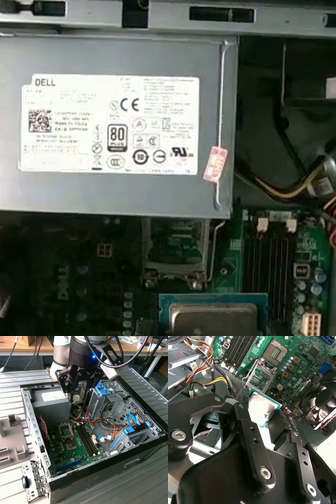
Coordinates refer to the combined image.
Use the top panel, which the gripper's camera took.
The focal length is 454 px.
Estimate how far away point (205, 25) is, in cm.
18.8
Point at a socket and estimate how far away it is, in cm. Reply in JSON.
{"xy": [177, 244], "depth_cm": 34.2}
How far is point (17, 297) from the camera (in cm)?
28.4
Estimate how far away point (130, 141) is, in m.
0.20
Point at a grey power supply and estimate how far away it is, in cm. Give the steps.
Location: (98, 137)
Edges: (85, 213), (92, 34)
Span in the image = sqrt((92 - 85)^2 + (213 - 34)^2) = 179 px
Physical span ≈ 7.9 cm
Distance from the camera = focal length * physical span / span in the image = 454 * 7.9 / 179 = 20.0 cm
